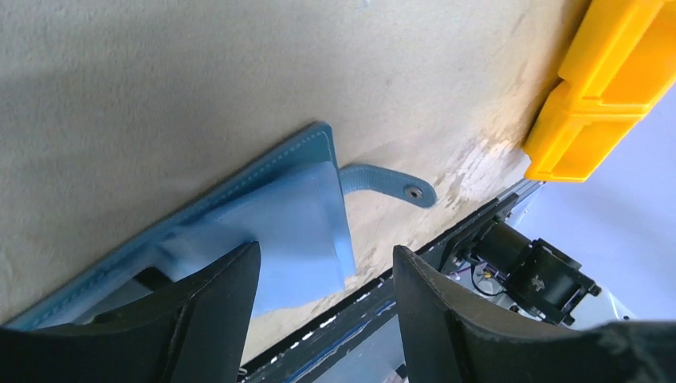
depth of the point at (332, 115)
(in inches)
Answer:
That's 6.1 inches.
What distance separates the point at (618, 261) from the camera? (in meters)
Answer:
I'd estimate 0.645 meters.
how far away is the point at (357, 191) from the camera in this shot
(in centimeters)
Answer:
That's 21.1 centimeters.
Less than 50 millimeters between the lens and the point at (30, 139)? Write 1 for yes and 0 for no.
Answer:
0
